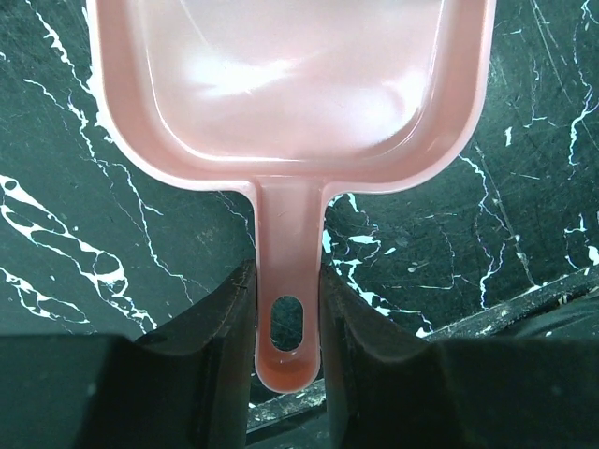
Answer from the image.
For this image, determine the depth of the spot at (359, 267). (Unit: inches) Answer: about 7.9 in
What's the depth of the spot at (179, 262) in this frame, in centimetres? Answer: about 20.4 cm
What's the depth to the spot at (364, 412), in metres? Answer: about 0.061 m
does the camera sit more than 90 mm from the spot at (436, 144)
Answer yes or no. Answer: yes
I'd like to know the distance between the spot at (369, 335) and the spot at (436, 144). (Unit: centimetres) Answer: about 9.3 cm
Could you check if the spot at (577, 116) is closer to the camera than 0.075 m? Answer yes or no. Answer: no
